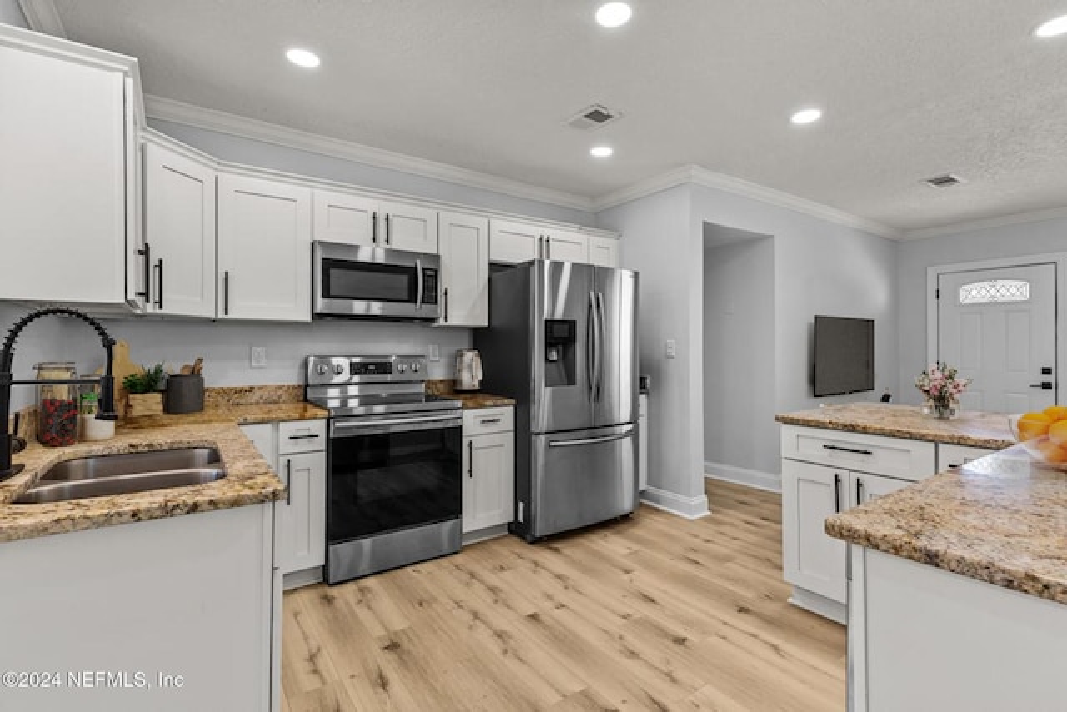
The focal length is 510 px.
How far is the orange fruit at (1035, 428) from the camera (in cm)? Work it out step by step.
Edges: (1015, 424), (1051, 424)
Physical size: about 9.0 cm
Size in pixels = 1051 - 1015 = 36 px
Depth = focal length * physical size / size in pixels = 510 * 9.0 / 36 = 127.5 cm
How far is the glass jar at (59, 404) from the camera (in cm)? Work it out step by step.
Edges: (56, 362), (58, 446)
Physical size: about 28.3 cm
Size in pixels = sqrt((58 - 56)^2 + (446 - 362)^2) = 84 px
Depth = focal length * physical size / size in pixels = 510 * 28.3 / 84 = 171.8 cm
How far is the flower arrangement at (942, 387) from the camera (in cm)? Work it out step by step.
Edges: (915, 378), (960, 401)
Physical size: about 22.6 cm
Size in pixels = sqrt((960 - 915)^2 + (401 - 378)^2) = 51 px
Depth = focal length * physical size / size in pixels = 510 * 22.6 / 51 = 226.0 cm
